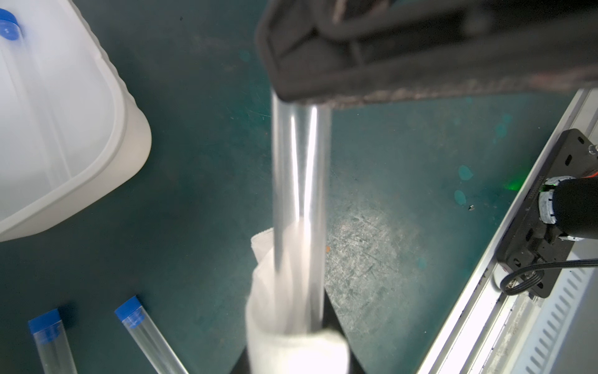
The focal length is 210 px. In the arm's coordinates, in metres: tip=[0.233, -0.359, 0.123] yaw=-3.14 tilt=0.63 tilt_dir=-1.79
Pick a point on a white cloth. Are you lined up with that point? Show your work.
White cloth: at (271, 361)
Spot straight below the gripper: (277, 253)
Error right in the image ≈ -0.013 m
Error up in the image ≈ -0.005 m
Image right, in the arm's axes = (cos(yaw), sin(yaw)) = (cos(-3.14), sin(-3.14)) = (-1.000, -0.002)
Image up, in the arm's axes = (-sin(yaw), cos(yaw)) = (0.002, -1.000)
Move = error right × image right + error up × image up = -0.013 × (-1.000, -0.002) + (-0.005) × (0.002, -1.000) = (0.013, 0.005) m
Goal = tip + move = (0.233, -0.359) + (0.013, 0.005) = (0.246, -0.354) m
Length of the move = √(0.013² + 0.005²) = 0.014 m
Lined up (within 0.02 m)? 0.014 < 0.02, so yes
